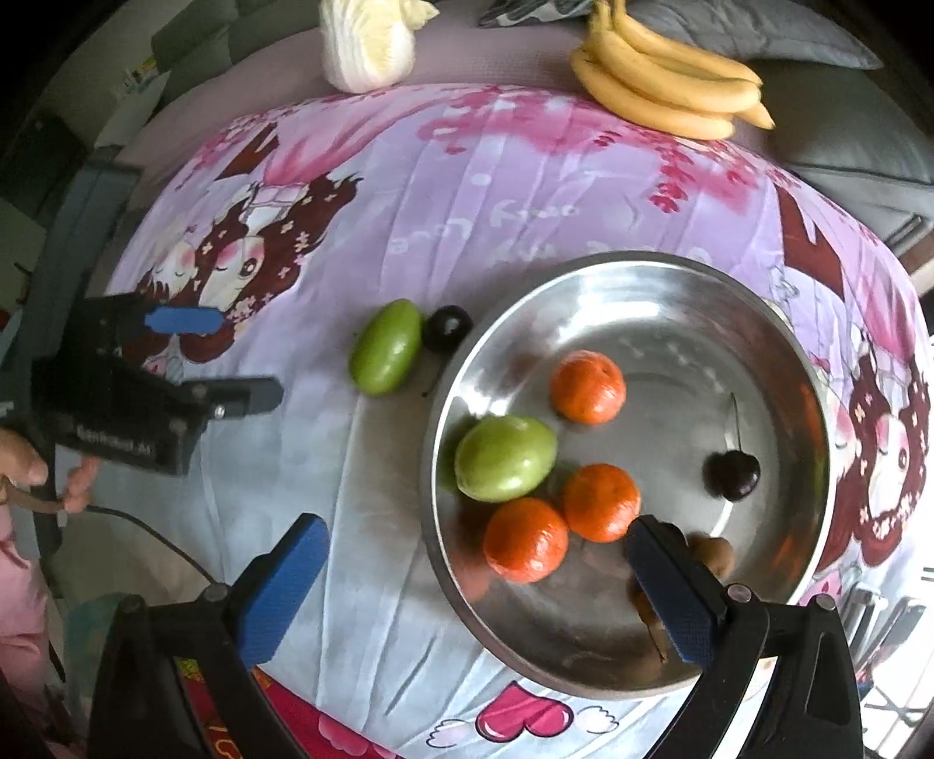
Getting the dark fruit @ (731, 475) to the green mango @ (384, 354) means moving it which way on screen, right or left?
left

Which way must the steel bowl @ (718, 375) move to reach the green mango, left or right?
left

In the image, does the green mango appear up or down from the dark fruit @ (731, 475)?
up

